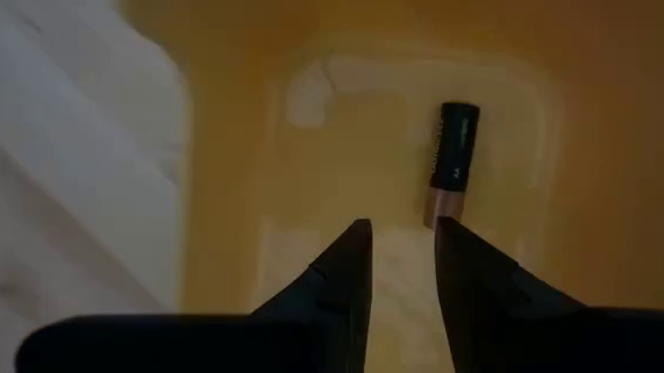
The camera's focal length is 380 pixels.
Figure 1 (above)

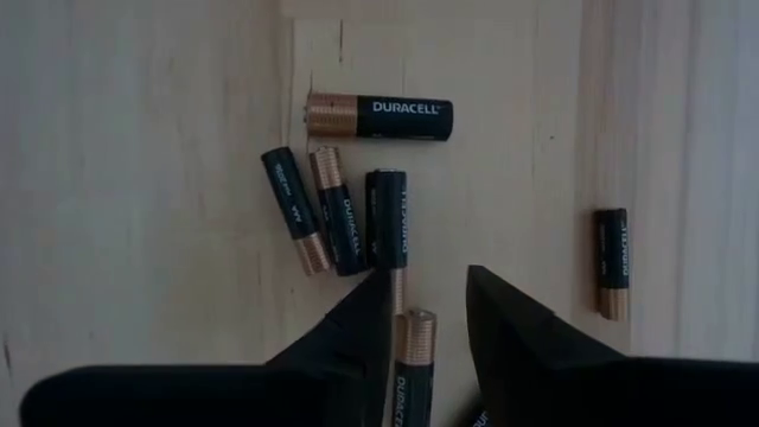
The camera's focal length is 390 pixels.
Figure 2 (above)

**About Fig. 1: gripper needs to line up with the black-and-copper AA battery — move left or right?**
right

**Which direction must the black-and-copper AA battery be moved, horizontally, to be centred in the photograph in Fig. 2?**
left

